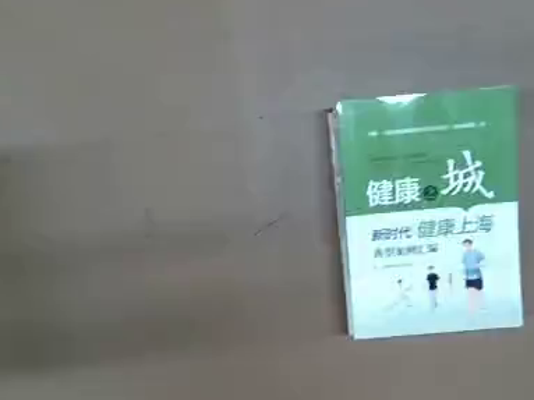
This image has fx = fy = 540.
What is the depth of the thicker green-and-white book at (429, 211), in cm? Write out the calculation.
Actual span: about 24.1 cm
Edge pixels: (421, 94), (439, 334)
Span in the image = sqrt((439 - 421)^2 + (334 - 94)^2) = 241 px
Distance = focal length * actual span / span in the image = 540 * 24.1 / 241 = 54.0 cm
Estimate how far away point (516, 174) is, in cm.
53.1
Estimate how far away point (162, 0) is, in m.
0.549
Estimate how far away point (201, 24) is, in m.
0.552
